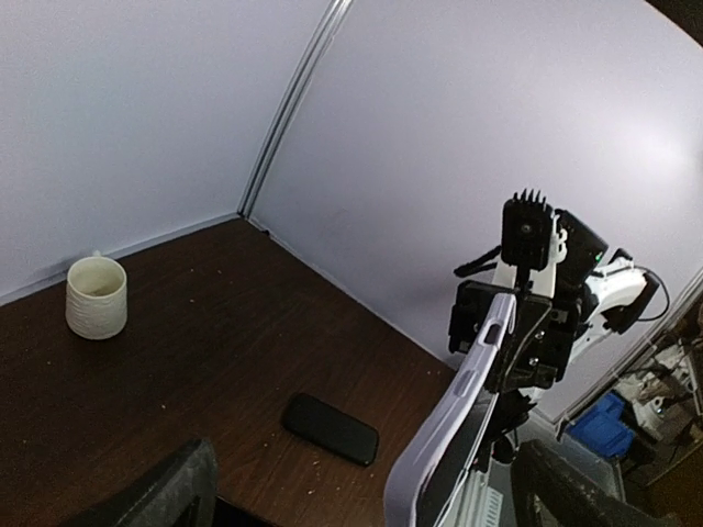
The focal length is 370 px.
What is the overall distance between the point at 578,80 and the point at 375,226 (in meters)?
0.560

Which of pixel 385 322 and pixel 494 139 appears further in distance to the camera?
pixel 385 322

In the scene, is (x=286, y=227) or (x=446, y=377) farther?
(x=286, y=227)

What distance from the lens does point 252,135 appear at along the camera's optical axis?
802 millimetres

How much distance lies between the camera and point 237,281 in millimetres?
716

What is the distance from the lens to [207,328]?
22.84 inches

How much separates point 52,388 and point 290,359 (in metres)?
0.390

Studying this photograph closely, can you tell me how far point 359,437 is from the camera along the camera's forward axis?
54.2 centimetres

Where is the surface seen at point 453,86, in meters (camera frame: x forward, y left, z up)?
(0.690, -0.191, 0.394)

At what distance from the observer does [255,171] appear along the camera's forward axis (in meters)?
0.903

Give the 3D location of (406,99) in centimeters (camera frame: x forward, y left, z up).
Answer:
(73.5, -9.8, 37.9)

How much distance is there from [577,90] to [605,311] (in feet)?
1.445

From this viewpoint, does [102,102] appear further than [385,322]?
No

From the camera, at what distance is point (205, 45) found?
510 mm

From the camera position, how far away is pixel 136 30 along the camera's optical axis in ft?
1.240

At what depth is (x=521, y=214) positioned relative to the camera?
8.99 inches

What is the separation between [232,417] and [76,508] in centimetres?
25.4

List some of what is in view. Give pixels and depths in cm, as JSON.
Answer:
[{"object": "case", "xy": [456, 422], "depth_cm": 12.0}]
